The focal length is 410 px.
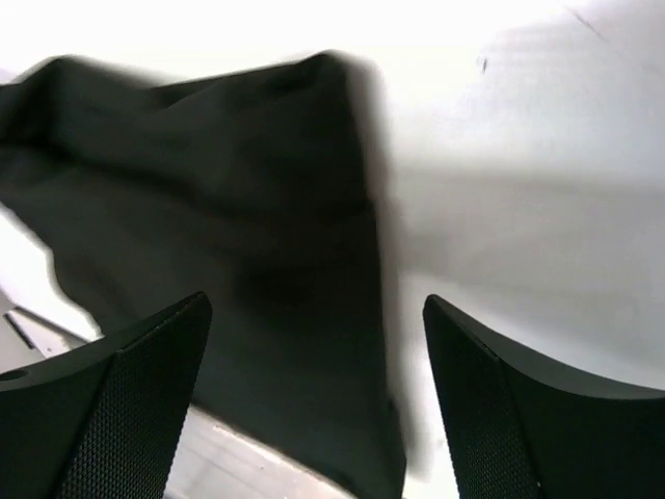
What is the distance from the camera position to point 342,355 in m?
0.218

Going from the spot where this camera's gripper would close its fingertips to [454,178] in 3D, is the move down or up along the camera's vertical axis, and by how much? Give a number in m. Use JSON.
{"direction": "up", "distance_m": 0.045}

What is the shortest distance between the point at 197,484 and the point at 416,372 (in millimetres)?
663

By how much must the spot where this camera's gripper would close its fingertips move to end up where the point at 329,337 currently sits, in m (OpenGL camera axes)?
(0.005, -0.026, -0.066)

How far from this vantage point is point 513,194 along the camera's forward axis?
0.459 ft

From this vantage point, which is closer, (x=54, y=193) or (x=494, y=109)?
(x=494, y=109)

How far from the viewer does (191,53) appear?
175mm

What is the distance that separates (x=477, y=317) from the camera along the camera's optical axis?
0.586 feet

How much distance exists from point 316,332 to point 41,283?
1.604ft

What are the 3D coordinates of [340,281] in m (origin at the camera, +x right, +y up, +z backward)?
(0.004, -0.012, -0.196)

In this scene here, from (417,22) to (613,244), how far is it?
95mm

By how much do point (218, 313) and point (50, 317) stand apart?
53.0cm

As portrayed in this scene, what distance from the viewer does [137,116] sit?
0.662 feet

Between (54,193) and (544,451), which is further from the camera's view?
(54,193)

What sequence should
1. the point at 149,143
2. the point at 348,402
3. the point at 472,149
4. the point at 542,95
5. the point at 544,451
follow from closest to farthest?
the point at 544,451, the point at 542,95, the point at 472,149, the point at 149,143, the point at 348,402

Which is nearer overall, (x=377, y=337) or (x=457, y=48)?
(x=457, y=48)

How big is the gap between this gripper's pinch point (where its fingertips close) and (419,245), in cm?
5.4

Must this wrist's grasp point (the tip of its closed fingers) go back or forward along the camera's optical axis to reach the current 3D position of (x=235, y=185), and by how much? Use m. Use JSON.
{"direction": "forward", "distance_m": 0.035}

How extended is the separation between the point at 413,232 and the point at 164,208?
5.27 inches

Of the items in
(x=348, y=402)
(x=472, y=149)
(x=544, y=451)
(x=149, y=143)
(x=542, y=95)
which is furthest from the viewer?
(x=348, y=402)

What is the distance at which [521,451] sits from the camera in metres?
0.073

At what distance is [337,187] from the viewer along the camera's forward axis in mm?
168

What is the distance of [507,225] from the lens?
0.147 meters

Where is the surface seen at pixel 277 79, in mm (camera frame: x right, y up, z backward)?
(-20, 65, -150)

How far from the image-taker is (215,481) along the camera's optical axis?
62.4 cm

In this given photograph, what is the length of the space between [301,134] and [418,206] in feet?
0.177

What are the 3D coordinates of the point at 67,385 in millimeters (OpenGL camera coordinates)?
(-46, -22, -70)
